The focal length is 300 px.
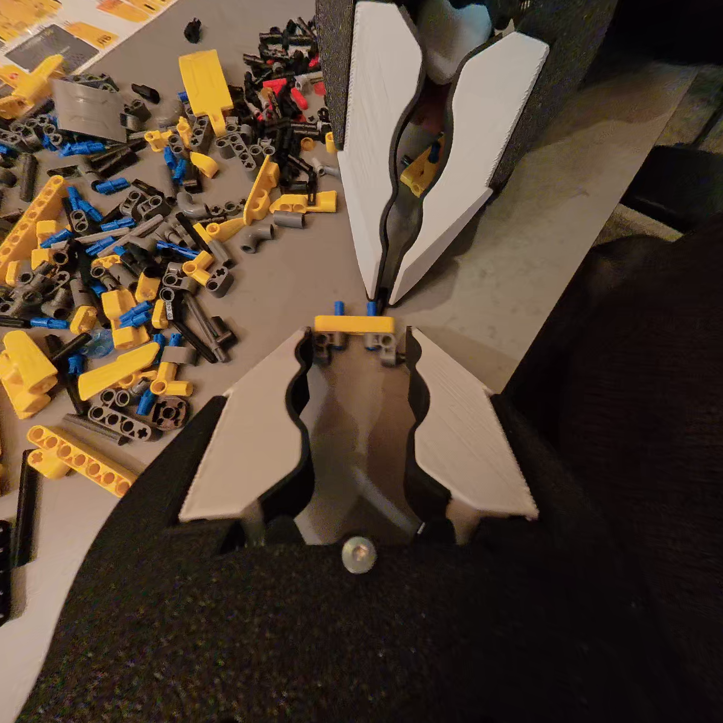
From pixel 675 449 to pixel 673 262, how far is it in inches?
5.14

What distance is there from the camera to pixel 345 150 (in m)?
0.119

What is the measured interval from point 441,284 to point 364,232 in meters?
0.054

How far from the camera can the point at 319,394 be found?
14.8 centimetres

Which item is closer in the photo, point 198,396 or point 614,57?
point 198,396

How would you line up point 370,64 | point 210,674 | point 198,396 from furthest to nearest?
point 198,396
point 370,64
point 210,674

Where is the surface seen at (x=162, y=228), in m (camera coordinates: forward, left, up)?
(0.164, 0.108, 0.072)

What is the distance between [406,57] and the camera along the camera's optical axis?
0.334ft

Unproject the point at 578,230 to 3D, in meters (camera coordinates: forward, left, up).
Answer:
(0.173, -0.124, 0.075)

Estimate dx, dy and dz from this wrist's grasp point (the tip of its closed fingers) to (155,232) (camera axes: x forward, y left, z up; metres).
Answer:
(0.012, 0.112, 0.056)

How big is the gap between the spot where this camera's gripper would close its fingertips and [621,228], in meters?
1.333

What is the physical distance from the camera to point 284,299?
0.531 feet

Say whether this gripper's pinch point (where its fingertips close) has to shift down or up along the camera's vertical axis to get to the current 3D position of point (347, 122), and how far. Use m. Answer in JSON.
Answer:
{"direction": "up", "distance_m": 0.075}

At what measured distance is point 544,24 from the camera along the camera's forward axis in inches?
3.69

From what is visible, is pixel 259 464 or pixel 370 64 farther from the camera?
pixel 370 64

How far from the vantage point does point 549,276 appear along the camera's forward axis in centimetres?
16.5

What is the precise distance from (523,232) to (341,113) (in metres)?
0.118

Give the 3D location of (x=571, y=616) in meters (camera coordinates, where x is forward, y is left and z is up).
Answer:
(0.045, -0.031, -0.038)

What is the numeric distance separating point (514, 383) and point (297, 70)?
0.248 m

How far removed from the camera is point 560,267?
16.7 cm

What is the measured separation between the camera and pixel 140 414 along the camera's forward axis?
0.139 metres

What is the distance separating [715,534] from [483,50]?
18.4cm

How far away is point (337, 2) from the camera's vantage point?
98 millimetres

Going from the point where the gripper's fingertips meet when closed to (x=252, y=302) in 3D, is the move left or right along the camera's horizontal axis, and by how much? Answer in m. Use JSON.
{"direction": "left", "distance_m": 0.058}

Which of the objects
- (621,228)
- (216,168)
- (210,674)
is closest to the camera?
(210,674)

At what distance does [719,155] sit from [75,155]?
532 millimetres

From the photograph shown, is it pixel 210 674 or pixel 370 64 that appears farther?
pixel 370 64
